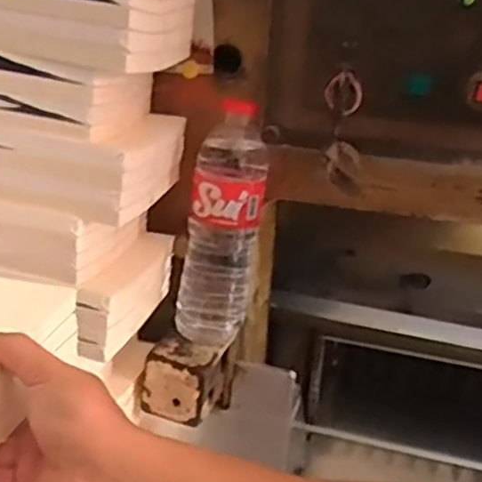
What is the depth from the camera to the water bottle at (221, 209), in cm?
64.3
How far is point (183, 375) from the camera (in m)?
0.615
